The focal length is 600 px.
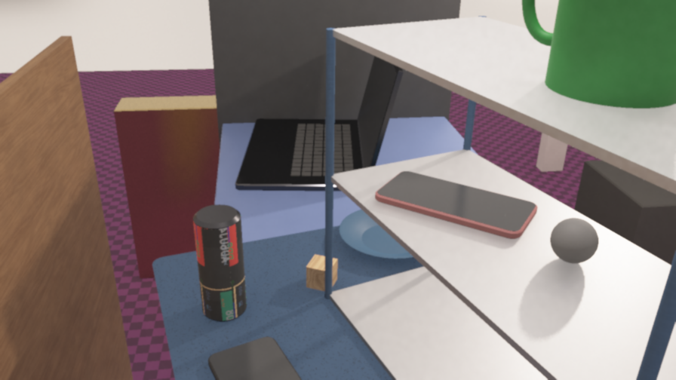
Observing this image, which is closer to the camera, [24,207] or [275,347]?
[275,347]

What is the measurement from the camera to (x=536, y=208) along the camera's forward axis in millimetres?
606

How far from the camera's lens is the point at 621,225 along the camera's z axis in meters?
1.748

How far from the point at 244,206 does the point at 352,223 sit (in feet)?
0.626

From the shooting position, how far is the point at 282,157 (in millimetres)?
1134

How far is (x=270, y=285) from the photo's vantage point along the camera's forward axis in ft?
2.571

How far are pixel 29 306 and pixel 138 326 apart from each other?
115.4 cm

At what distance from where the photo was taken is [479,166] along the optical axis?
71.5 centimetres

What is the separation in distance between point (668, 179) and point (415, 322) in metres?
0.447

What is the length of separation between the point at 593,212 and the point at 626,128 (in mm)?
1657

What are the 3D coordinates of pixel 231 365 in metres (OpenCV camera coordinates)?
(-0.113, 0.186, 0.639)

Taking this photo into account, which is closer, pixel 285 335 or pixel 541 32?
pixel 541 32

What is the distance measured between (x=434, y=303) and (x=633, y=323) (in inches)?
12.15

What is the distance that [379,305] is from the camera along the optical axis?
0.738 m

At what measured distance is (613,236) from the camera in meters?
0.572

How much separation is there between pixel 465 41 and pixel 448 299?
0.331m

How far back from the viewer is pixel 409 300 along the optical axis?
748 millimetres

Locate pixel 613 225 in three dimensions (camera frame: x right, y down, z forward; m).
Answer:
(0.817, 0.104, 1.785)

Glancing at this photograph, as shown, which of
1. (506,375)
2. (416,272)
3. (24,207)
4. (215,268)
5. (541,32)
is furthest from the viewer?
(24,207)

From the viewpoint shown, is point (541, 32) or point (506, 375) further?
point (506, 375)

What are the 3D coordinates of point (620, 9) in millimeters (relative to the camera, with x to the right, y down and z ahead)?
(176, -112, 375)

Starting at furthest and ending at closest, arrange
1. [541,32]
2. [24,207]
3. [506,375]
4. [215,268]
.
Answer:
[24,207] > [215,268] > [506,375] > [541,32]

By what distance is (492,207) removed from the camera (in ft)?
1.978
